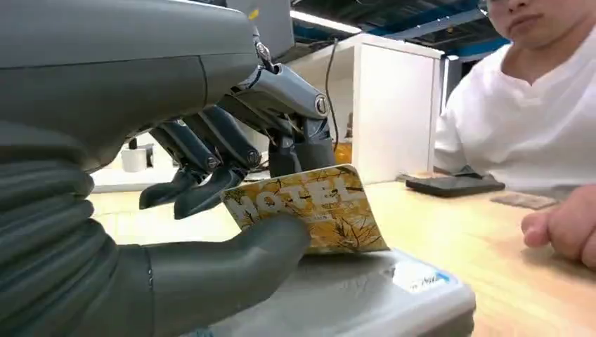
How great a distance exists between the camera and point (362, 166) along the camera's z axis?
1.651ft

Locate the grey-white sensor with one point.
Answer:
(366, 298)

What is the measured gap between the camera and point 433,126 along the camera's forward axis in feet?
1.874

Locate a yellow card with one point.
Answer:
(316,206)
